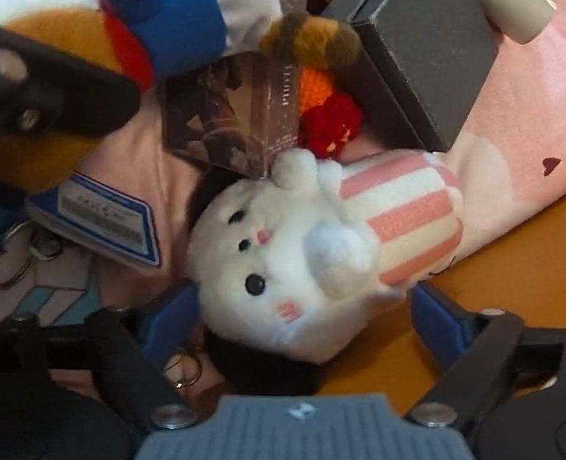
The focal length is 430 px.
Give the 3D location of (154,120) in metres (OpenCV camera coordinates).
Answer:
(-0.054, -0.044, 0.175)

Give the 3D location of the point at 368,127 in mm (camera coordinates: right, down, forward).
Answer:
(37, -45, 188)

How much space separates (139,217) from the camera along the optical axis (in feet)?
0.53

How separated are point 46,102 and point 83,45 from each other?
0.073 ft

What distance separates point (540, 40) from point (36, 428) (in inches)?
10.99

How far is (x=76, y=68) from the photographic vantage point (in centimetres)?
8.1

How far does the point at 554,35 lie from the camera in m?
0.21

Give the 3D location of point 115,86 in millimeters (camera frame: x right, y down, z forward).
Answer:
(-40, -33, 95)

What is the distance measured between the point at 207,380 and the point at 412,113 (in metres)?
0.14

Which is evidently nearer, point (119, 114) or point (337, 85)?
point (119, 114)

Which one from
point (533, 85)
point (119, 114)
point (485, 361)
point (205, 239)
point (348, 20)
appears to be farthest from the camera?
point (533, 85)

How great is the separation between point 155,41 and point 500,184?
18.0 cm

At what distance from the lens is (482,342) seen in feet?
0.27

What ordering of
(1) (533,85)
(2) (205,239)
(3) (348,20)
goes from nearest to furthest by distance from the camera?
(3) (348,20) → (2) (205,239) → (1) (533,85)

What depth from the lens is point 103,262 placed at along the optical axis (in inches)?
6.42

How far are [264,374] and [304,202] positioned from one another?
65 mm

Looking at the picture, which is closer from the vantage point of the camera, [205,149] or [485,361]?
[485,361]

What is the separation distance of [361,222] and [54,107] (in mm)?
106

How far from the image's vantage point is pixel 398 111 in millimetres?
165

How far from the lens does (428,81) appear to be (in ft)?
0.51

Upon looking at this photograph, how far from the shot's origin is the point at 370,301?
154mm

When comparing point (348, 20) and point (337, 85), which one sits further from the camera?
point (337, 85)

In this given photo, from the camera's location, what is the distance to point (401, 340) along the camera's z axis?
0.513ft
